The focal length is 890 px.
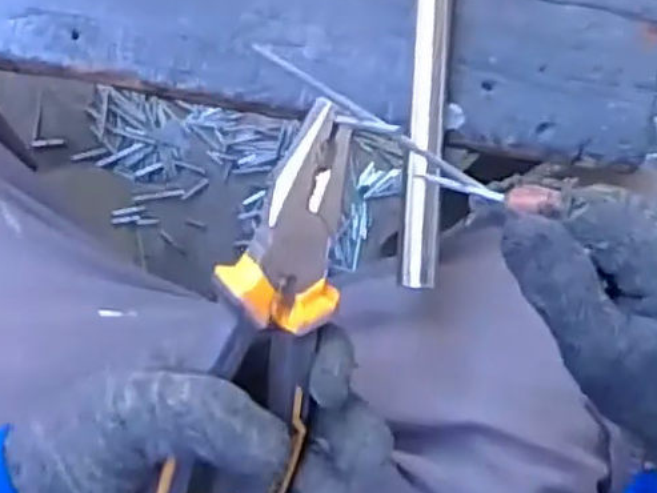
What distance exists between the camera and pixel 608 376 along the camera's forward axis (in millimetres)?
367

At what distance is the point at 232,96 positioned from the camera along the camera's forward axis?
534 mm

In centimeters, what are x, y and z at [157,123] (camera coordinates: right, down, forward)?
(-18.0, -13.0, 92.1)

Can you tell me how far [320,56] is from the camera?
1.786ft

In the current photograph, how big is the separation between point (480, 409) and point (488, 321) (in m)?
0.05

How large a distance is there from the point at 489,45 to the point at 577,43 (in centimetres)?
6.0

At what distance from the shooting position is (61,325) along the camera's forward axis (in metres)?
0.54

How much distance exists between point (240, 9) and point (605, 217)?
0.28 m

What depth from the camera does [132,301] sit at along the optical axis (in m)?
0.55

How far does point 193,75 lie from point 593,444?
0.33 m

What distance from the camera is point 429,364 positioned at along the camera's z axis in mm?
538

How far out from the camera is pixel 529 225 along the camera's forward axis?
35.0 centimetres

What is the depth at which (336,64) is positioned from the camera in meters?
0.55

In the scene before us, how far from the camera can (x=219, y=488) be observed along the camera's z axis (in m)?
0.38

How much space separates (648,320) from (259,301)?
0.524ft

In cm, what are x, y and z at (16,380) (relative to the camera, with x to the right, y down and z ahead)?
(-18.3, 7.8, 52.0)

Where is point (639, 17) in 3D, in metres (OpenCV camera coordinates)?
(0.203, -0.150, 0.579)
